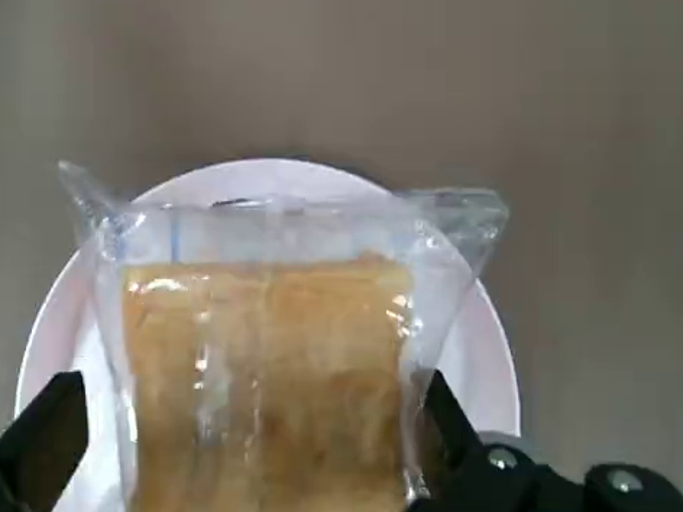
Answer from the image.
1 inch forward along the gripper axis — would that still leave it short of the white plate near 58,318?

yes

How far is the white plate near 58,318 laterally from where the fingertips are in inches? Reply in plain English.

Probably 3.1 inches left.

